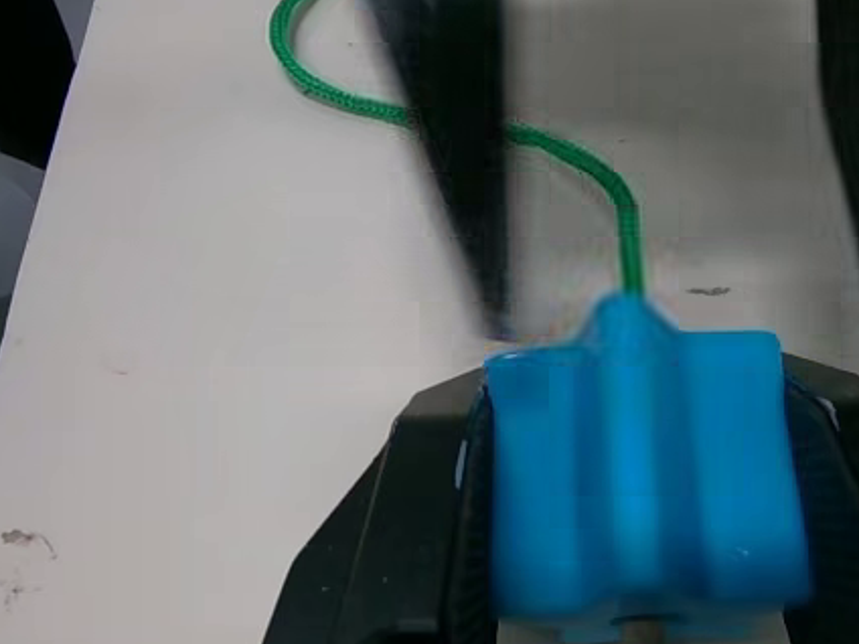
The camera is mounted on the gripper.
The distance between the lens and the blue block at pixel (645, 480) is 7.1 centimetres.
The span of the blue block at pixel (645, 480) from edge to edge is 2.8 centimetres.
